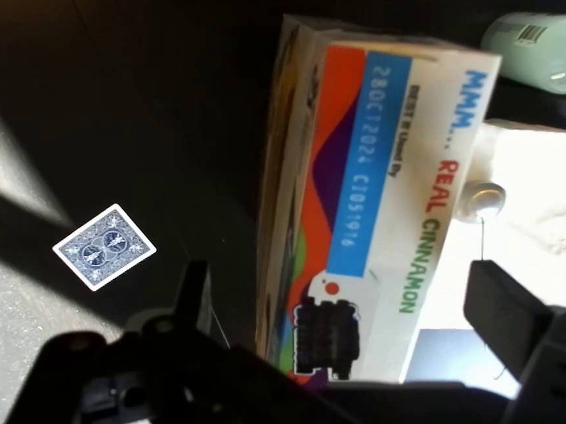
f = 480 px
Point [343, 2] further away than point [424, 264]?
Yep.

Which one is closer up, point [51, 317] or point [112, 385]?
point [112, 385]

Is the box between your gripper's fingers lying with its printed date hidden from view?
No, the date is visible.

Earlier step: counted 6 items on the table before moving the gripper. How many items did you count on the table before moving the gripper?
You counted 6 items on the table.

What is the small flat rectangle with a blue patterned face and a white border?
A playing card, face down.

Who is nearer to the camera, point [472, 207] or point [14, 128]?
point [472, 207]

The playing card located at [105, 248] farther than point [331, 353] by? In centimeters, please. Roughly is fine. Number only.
31

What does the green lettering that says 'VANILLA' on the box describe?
The green lettering says 'CINNAMON', not 'VANILLA'.

